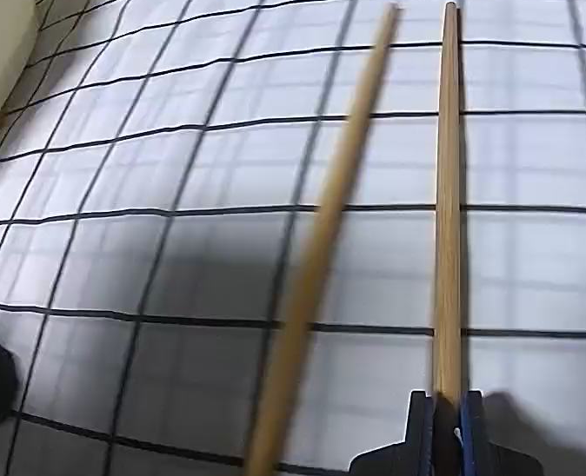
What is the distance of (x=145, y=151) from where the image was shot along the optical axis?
0.682ft

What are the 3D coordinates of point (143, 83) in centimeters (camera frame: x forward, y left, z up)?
(23.7, 7.2, 7.1)

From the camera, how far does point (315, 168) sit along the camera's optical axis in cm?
17.4

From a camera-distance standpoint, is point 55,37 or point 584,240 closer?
point 584,240

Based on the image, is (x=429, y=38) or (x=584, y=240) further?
(x=429, y=38)

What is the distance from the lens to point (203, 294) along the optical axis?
0.162 metres

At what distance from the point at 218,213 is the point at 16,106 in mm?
187

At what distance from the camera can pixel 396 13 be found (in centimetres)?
20.7

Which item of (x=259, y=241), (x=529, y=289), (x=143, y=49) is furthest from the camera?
(x=143, y=49)

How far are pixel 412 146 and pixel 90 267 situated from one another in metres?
0.120

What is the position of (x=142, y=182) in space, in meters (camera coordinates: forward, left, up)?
(0.198, 0.058, 0.021)

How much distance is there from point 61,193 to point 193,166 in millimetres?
68

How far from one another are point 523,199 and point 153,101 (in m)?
0.161

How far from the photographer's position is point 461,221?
0.481ft

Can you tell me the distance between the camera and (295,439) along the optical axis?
129 mm

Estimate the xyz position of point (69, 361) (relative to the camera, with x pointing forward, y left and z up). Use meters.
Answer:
(0.168, 0.078, -0.039)

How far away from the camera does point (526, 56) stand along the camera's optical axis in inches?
6.85

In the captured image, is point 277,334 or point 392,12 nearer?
point 277,334

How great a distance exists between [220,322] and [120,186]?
0.080 m

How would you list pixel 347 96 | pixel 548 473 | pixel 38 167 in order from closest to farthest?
pixel 548 473 → pixel 347 96 → pixel 38 167

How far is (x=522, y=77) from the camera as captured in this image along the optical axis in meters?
0.169

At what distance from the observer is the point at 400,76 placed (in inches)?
7.30

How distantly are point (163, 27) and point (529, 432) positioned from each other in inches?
9.78
